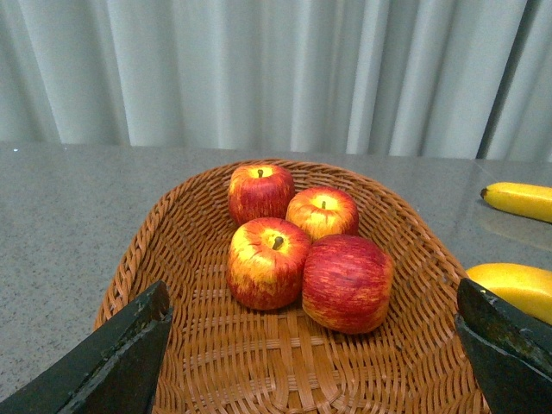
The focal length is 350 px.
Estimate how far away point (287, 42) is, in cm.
56.8
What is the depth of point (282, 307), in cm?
27.8
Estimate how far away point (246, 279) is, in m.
0.251
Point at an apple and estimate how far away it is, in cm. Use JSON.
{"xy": [348, 273], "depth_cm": 22.5}
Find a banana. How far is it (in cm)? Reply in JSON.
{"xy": [528, 200], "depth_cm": 43.0}
